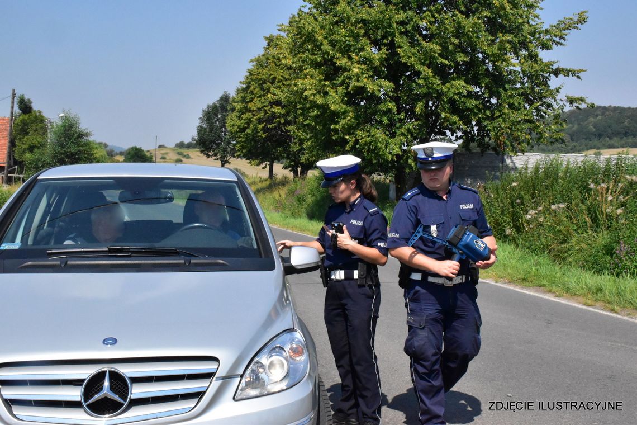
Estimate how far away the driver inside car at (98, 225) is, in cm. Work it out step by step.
Endpoints: (68, 236), (121, 235)
True span ~ 33.1 cm
Apparent span = sqrt((121 - 68)**2 + (236 - 235)**2) = 53 px
Focal length ~ 670 px
Depth = focal length * true span / apparent span = 670 * 33.1 / 53 = 418.4 cm
